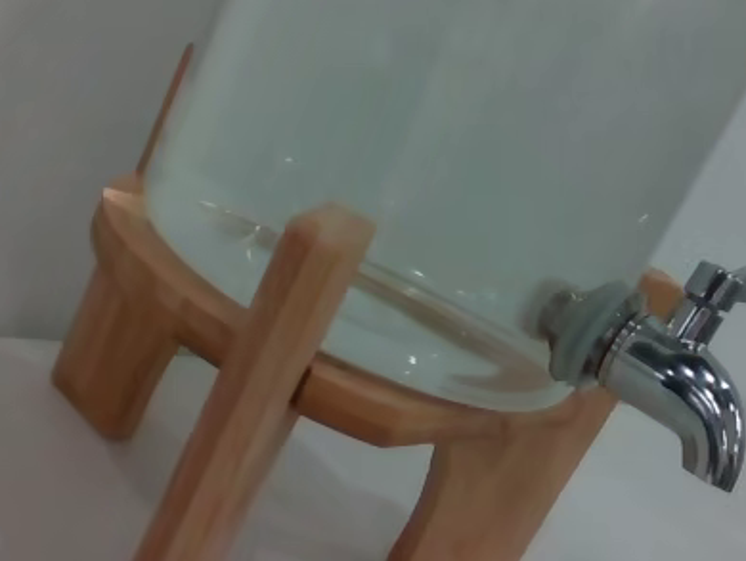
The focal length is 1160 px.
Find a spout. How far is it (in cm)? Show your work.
Location: (662, 374)
Edges: (620, 332), (744, 458)
Span in the image = √((744 - 620)² + (458 - 332)²) = 177 px
True span ≈ 4.2 cm
Distance = focal length · true span / span in the image = 1160 · 4.2 / 177 = 27.5 cm
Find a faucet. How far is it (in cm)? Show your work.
Location: (607, 341)
Edges: (541, 314), (727, 371)
Span in the image = √((727 - 541)² + (371 - 314)²) = 195 px
True span ≈ 4.9 cm
Distance = focal length · true span / span in the image = 1160 · 4.9 / 195 = 29.1 cm
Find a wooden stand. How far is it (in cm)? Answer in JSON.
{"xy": [502, 466], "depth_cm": 36.9}
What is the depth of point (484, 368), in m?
0.32
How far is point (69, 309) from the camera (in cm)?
45.6
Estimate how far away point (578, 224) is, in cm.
30.0
